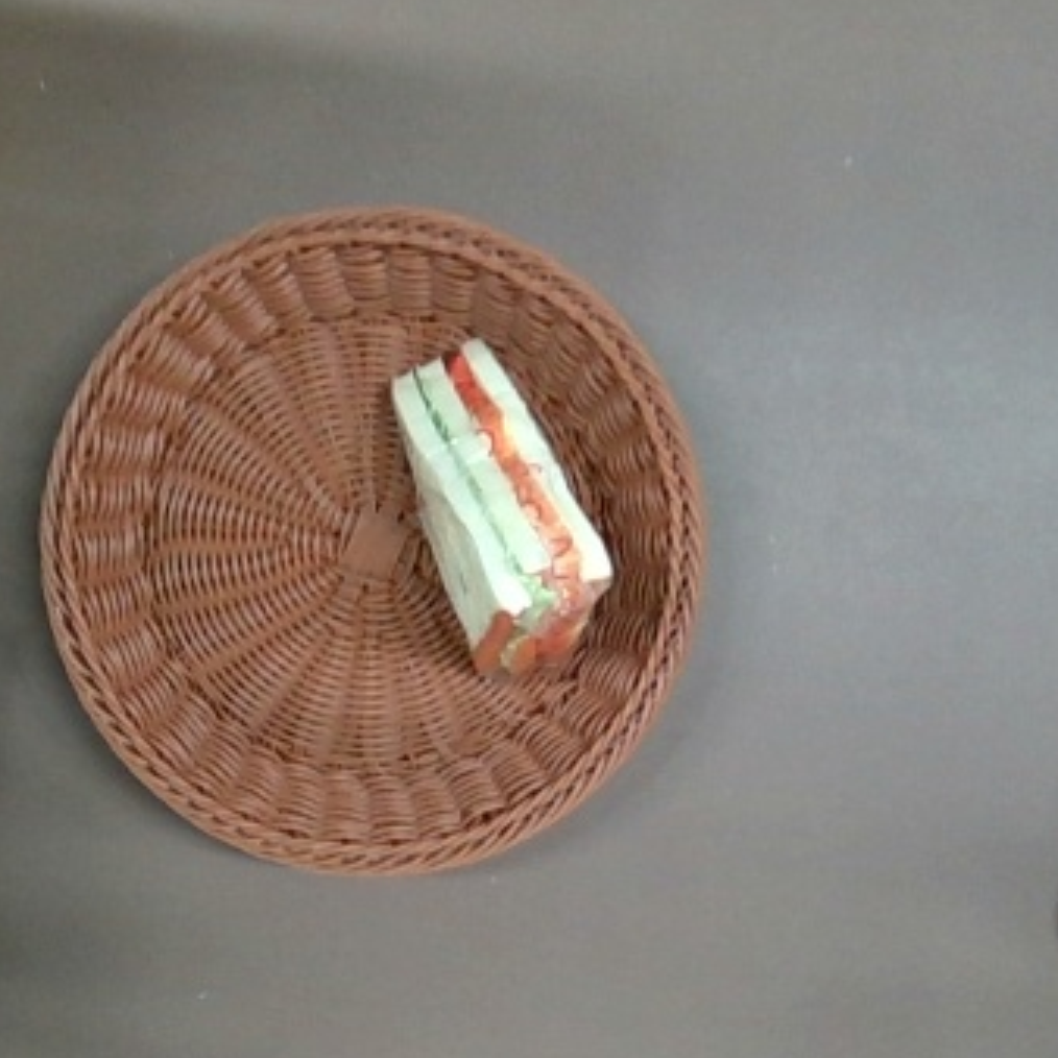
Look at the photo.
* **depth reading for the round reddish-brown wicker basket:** 0.571 m
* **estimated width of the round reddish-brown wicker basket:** 0.291 m
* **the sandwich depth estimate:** 0.488 m
